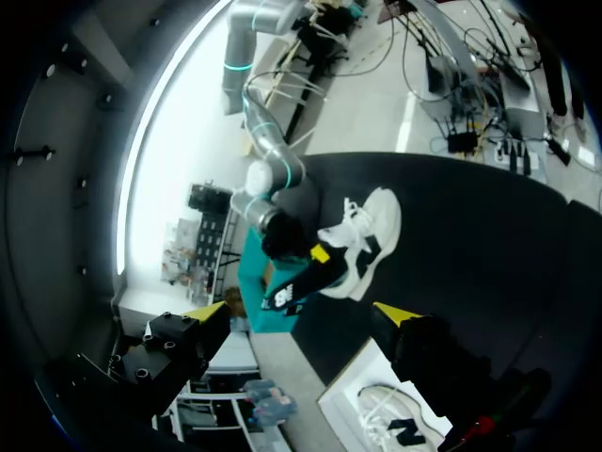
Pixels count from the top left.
how far past the spot at pixel column 268, row 372 is the spot at pixel column 210, row 264, depth-wise
Give it in meters. Just the number. Answer: 0.56
Tell me how far into the scene the spot at pixel column 181, row 204 sits, measured from the camera. Give it in meters. Just the number. Answer: 2.74
In the actual world, the spot at pixel column 210, row 264 is how far from the spot at pixel column 162, row 324? Give it in meters. Just the number. Answer: 3.20
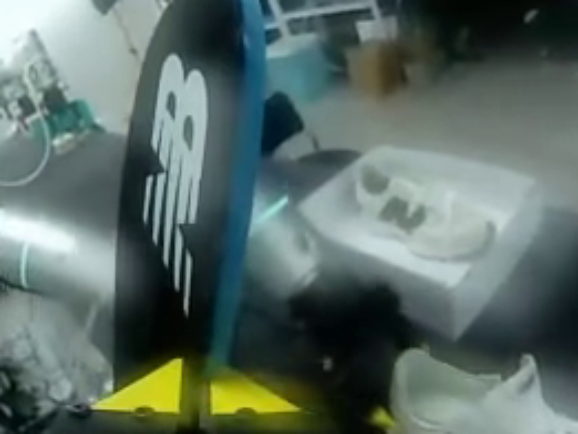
how far past the spot at pixel column 506, row 324 is the spot at pixel column 107, row 145, depth-wise
Give it in meters. Just the number. Answer: 1.52
Tell me how far into the scene the spot at pixel column 138, row 36 sits, measured from the camera. Give it in meters. Just the number. Answer: 4.43
In the actual world, the spot at pixel column 534, row 118 is how far from the spot at pixel column 399, row 189? Give it in meters. Just the number. Answer: 2.20
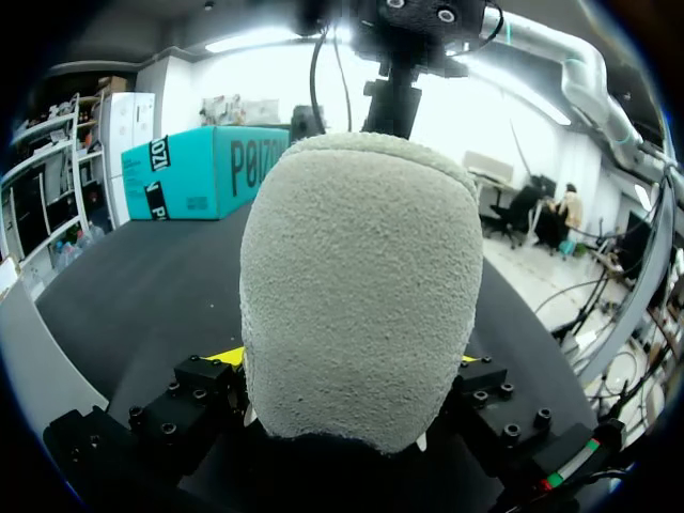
how far past the spot at pixel column 203, row 327 is the spot at pixel column 306, row 92, depth-wise
Give it in meters. Just the number. Answer: 2.16
Tell me how far into the scene the spot at pixel column 449, row 399 sits, measured from the camera. Give it in meters. Just the number. Answer: 0.07
In the actual world, the spot at pixel column 369, row 237 is how far from the spot at pixel column 508, row 111? Give it in meters. Just the number. Answer: 4.21
